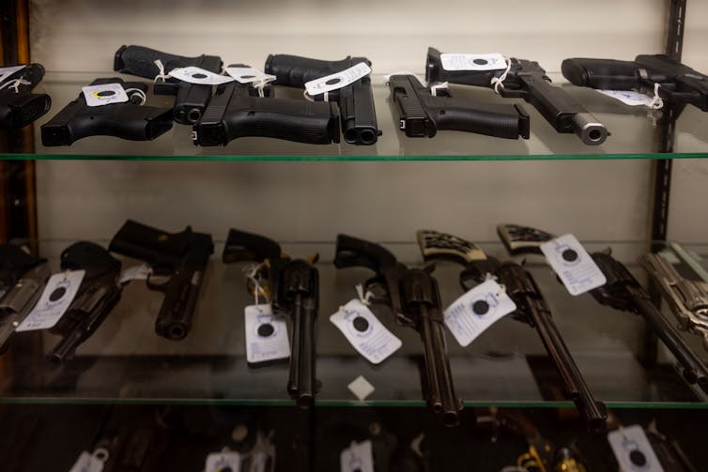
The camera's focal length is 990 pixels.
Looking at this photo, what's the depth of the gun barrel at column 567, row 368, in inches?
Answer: It's roughly 36 inches from the lens.
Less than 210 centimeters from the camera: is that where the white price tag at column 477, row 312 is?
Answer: Yes.
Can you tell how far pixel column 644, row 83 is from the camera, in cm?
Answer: That's 96 centimeters.
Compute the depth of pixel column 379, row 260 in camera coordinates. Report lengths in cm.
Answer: It's about 106 centimeters away.
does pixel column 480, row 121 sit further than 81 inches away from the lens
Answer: No.
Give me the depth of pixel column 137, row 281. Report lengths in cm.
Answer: Roughly 108 centimeters.
